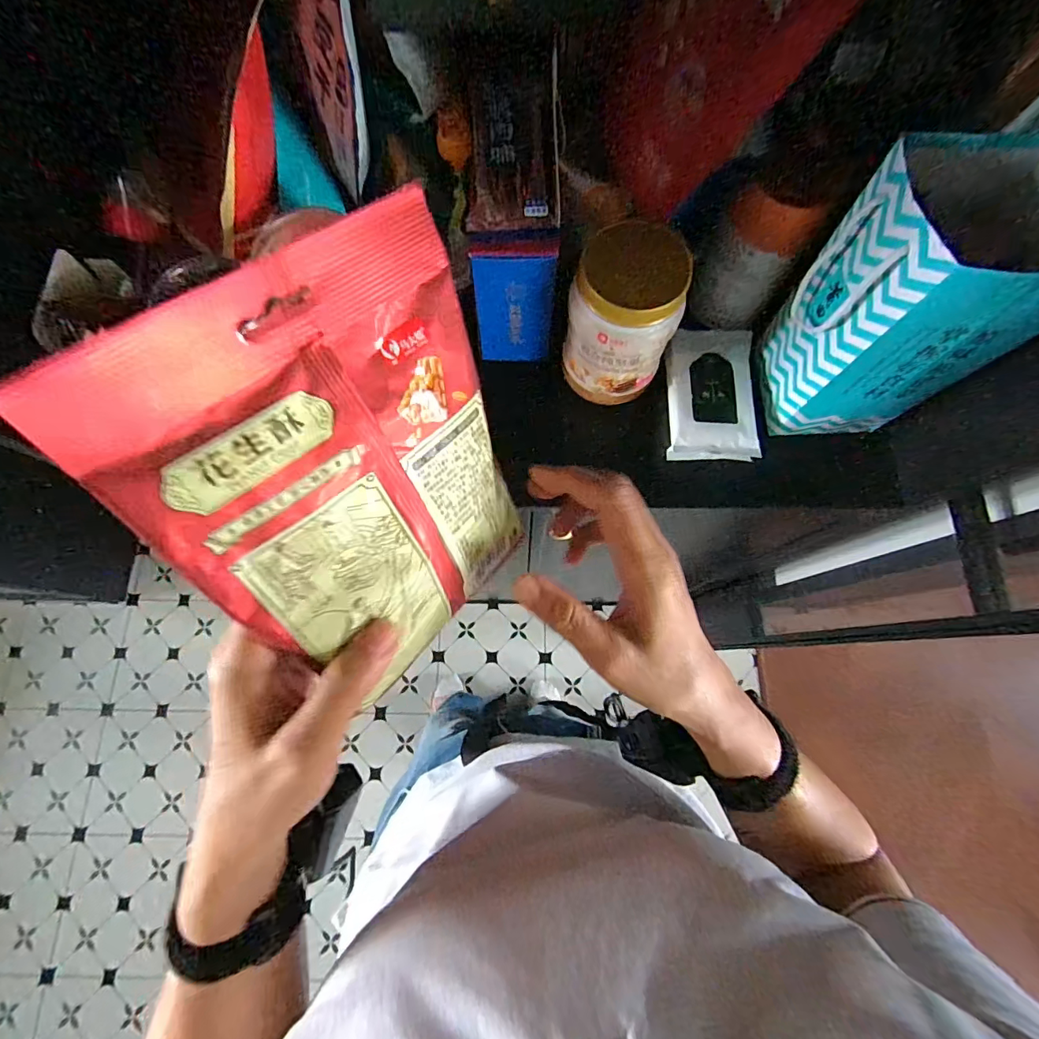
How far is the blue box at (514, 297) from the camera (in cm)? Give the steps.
Endpoints: (514, 233), (514, 362)
Physical size ≈ 12.4 cm
Apparent size = 362 − 233 = 129 px
Focal length ≈ 490 px
Distance from the camera = focal length × physical size / apparent size = 490 × 12.4 / 129 = 47.1 cm
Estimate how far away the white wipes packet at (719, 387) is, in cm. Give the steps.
Endpoints: (712, 330), (712, 460)
Physical size ≈ 13.6 cm
Apparent size = 460 − 330 = 130 px
Distance from the camera = focal length × physical size / apparent size = 490 × 13.6 / 130 = 51.3 cm
